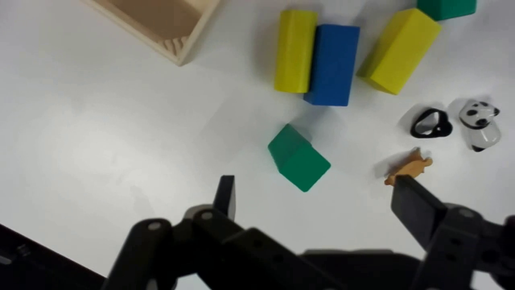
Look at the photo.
**Question:** relative to the wooden box at (167, 22), is the blue block at (336, 37) left or right in the picture?
**Answer:** right

**Question:** From the camera's view, to reach the yellow block at (412, 30), which way must the wooden box at (167, 22) travel horizontally?
**Answer:** right

**Question:** Which way along the image's horizontal axis does the yellow block at (412, 30) need to go to meet the green block at (303, 165)? Reply with left or right.
**Answer:** left

**Question:** Quick check: is the blue block at (336, 37) less than 0.6 in wide? True or false?
**Answer:** false

**Question:** In this photo, which way must the green block at (303, 165) travel vertically to reach the wooden box at (167, 22): up or down?
**Answer:** up

**Question:** Assess: is the green block at (303, 165) narrow enough for a finger spread of 0.7 in? True or false?
**Answer:** false

**Question:** Which way does the green block at (303, 165) have to go in the picture to reach the blue block at (336, 37)? Up or down?
**Answer:** up

